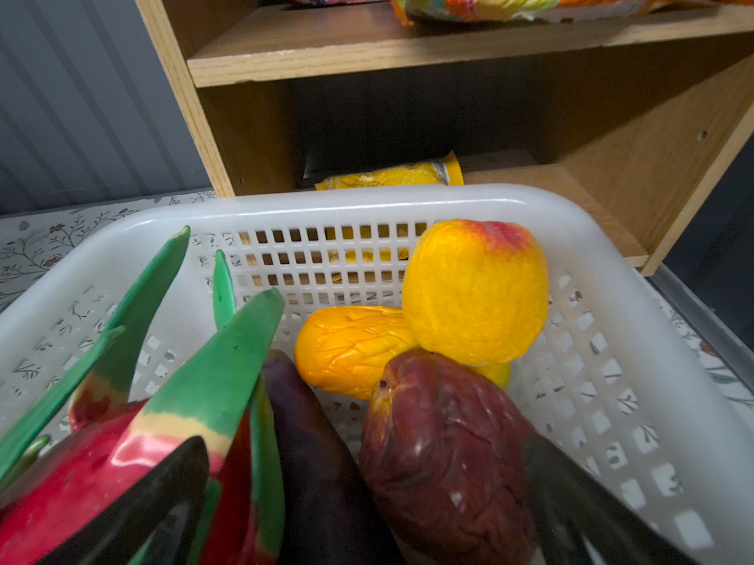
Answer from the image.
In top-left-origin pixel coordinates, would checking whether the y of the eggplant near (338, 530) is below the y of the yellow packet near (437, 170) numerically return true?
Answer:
no
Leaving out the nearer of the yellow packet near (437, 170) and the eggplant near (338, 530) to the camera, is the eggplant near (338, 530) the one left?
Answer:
no
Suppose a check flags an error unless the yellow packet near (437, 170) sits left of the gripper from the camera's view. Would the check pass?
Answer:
no
